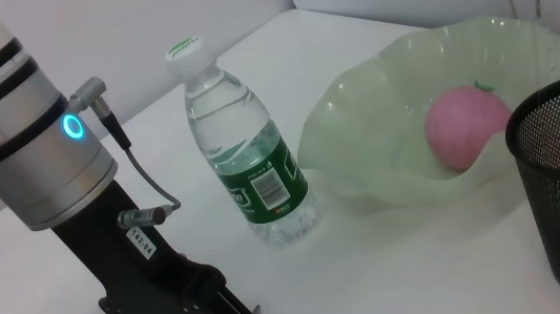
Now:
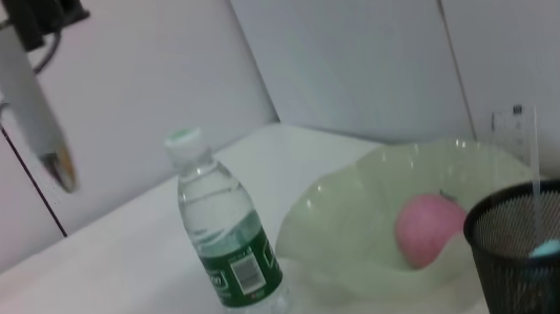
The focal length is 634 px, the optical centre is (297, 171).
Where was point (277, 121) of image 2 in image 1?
[293, 7]
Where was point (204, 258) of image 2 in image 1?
[222, 176]
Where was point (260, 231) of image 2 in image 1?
[279, 143]
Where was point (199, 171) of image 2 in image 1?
[205, 86]
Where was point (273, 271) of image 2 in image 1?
[297, 182]
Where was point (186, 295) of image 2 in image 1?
[211, 209]
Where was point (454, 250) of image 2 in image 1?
[494, 155]
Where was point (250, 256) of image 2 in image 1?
[271, 171]
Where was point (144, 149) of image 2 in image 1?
[154, 52]
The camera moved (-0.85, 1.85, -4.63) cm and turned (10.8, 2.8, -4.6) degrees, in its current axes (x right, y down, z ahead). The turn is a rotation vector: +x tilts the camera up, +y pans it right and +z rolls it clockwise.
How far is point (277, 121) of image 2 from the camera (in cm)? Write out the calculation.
Same point in image 1: (293, 7)
Lens distortion: small
Corrected for the turn = (293, 7) rotated by (-10.8, -2.8, 4.6) degrees = (271, 129)
Parallax in y = 129 - 121 = 8 px, too small to triangulate
Estimated depth ≈ 102.9 cm
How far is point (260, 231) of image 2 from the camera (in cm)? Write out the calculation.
Same point in image 1: (279, 143)
Lens distortion: small
Corrected for the turn = (279, 143) rotated by (-10.8, -2.8, 4.6) degrees = (245, 261)
Parallax in y = 261 - 231 = 30 px
Pixels from centre = 261 - 171 = 90 px
Depth = (focal length * move down - pixels from centre * move ahead) / parallax = (634 * 1.85 - 90 * (-4.63)) / 30 = (1172.9 - (-416.7)) / 30 = 1589.6 / 30 = 53.0 cm
